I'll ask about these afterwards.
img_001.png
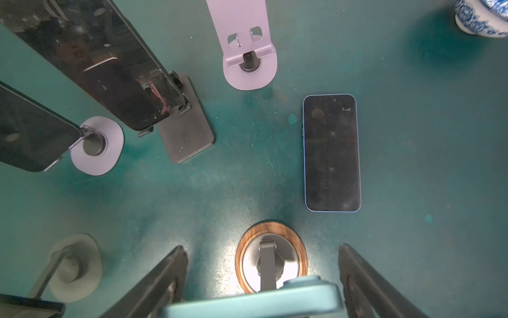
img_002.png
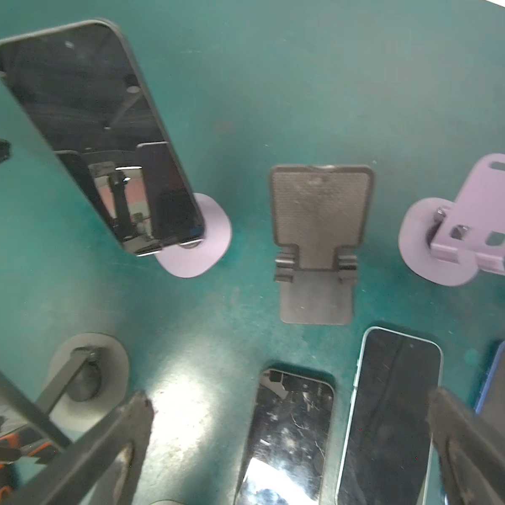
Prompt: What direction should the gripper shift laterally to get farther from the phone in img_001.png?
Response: left

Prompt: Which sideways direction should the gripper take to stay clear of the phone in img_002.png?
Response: right

